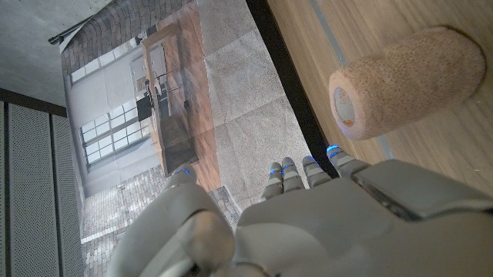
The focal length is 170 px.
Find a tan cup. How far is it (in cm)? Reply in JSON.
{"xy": [407, 81], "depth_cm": 11.6}
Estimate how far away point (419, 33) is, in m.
0.127
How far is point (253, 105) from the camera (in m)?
0.518
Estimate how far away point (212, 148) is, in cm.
52.4
